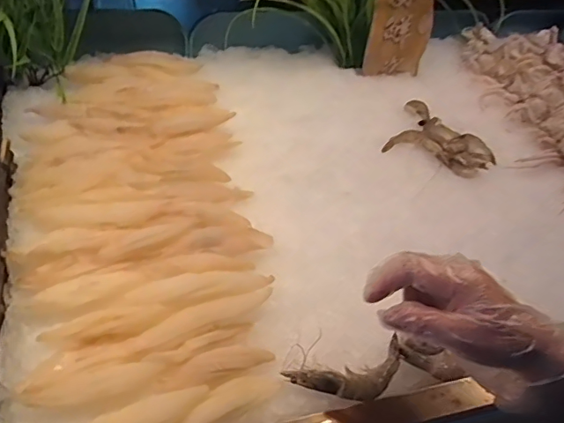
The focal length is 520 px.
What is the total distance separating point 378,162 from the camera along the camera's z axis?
66.0cm

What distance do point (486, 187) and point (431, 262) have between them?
31.7 cm

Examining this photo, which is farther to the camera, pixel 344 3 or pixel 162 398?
pixel 344 3

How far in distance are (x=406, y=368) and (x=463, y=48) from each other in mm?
569

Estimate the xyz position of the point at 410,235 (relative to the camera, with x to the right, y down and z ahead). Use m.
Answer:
(0.149, 0.028, 0.600)

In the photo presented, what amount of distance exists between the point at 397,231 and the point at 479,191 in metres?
0.144

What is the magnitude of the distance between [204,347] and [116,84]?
14.65 inches

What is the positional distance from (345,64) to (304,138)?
177 mm

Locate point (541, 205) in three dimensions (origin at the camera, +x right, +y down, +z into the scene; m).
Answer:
(0.334, -0.007, 0.663)

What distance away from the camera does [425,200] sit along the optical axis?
0.632 m

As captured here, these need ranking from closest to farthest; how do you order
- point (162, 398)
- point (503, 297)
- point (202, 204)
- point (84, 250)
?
point (503, 297) → point (162, 398) → point (84, 250) → point (202, 204)

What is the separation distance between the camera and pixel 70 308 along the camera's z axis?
469 mm

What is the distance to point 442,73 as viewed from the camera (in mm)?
799

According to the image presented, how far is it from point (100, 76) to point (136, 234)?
26.2 cm

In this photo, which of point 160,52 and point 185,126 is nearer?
point 185,126

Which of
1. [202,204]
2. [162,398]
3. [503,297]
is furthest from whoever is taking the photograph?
[202,204]

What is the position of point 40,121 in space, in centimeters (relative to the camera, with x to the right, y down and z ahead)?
(-27.9, -10.5, 59.7)

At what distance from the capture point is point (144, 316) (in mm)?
469

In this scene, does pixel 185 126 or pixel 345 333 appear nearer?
pixel 345 333

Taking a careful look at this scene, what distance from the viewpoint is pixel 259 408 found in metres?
0.446

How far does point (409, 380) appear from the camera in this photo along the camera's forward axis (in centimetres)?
48.4

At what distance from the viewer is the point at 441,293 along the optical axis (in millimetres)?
393

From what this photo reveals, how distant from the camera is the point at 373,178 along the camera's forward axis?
2.097 ft
